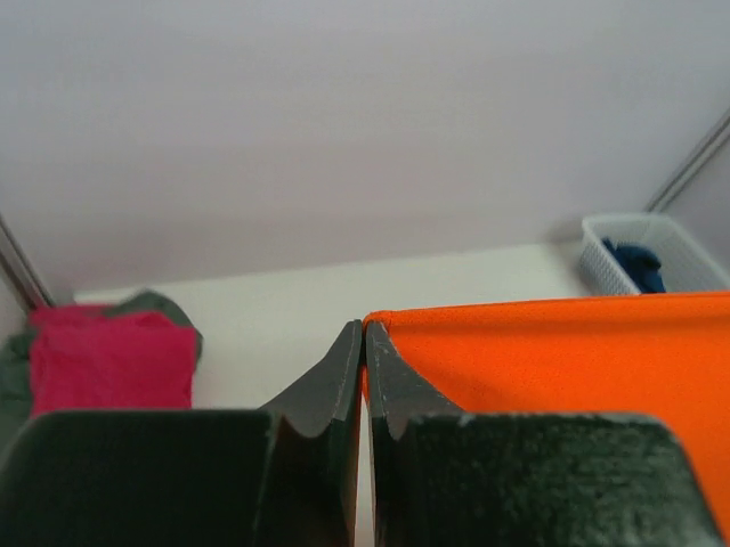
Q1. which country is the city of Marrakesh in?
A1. Marrakesh is in Morocco.

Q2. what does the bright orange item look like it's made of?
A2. fabric

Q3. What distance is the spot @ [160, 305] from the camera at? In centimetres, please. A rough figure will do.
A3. 64 cm.

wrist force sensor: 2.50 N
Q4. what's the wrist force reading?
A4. 2.50 N

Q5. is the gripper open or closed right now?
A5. closed, fingertips together

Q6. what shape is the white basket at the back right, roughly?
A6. roughly rectangular

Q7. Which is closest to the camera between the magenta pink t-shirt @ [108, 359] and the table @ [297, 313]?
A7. The magenta pink t-shirt.

